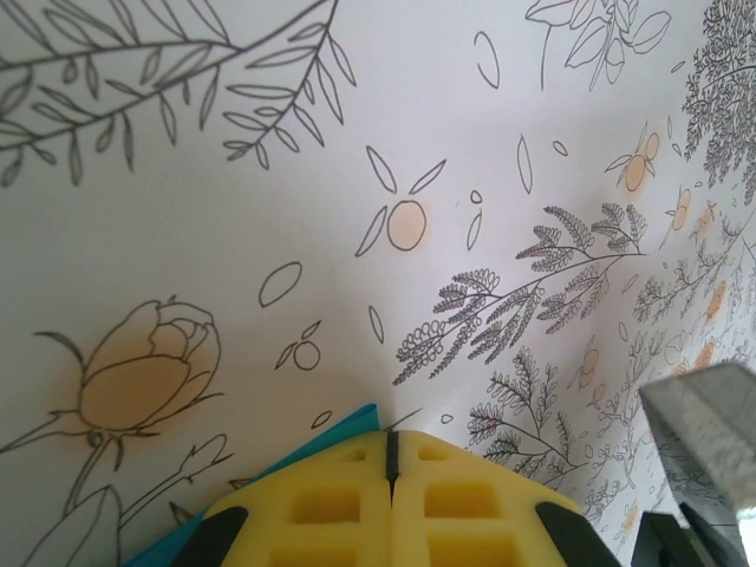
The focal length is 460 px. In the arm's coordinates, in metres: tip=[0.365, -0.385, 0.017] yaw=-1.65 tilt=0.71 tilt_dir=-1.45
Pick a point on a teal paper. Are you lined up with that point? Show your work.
Teal paper: at (352, 430)
Going straight down, the gripper lands at: (385, 448)
Gap right in the image ≈ -0.009 m
Gap up in the image ≈ 0.008 m
Image right, in the arm's axes = (cos(yaw), sin(yaw)) = (cos(-1.65), sin(-1.65)) = (-0.079, -0.997)
Image up, in the arm's axes = (-sin(yaw), cos(yaw)) = (0.997, -0.079)
Move = gap right × image right + gap up × image up = -0.009 × (-0.079, -0.997) + 0.008 × (0.997, -0.079) = (0.009, 0.008) m
Goal = tip + move = (0.365, -0.385) + (0.009, 0.008) = (0.374, -0.377) m
Length of the move = √(0.009² + 0.008²) = 0.012 m
Lined up (within 0.02 m)? 0.012 < 0.02, so yes
